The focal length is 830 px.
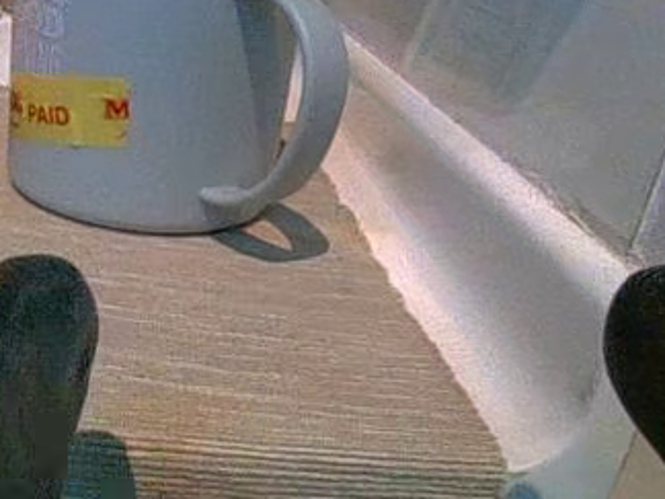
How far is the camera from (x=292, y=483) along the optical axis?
147 millimetres

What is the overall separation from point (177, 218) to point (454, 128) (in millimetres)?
92

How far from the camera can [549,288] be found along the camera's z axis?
17.5 centimetres

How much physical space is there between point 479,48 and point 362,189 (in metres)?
0.058

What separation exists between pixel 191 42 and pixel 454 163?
0.081m

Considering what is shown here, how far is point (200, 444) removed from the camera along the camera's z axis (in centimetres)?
14.5

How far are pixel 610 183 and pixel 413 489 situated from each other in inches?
2.98

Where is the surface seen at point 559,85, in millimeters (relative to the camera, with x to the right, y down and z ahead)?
(55, -40, 202)

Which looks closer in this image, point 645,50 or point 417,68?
point 645,50

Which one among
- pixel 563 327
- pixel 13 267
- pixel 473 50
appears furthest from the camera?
pixel 473 50

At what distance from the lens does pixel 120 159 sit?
0.684 ft

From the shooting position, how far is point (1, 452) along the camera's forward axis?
0.233ft

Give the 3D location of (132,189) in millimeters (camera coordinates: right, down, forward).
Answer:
(-52, -15, 212)

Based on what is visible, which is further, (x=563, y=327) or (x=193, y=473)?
(x=563, y=327)

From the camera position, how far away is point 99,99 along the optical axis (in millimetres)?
203

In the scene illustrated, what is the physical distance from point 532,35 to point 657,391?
144 millimetres

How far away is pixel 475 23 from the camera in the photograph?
257mm

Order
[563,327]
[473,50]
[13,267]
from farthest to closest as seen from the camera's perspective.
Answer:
[473,50] → [563,327] → [13,267]

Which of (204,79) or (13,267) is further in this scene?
(204,79)

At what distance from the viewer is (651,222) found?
0.527ft

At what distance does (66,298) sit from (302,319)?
0.103 meters

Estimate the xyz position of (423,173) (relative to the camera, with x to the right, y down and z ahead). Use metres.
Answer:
(0.027, -0.023, 0.250)

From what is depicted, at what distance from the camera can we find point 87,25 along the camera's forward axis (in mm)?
197
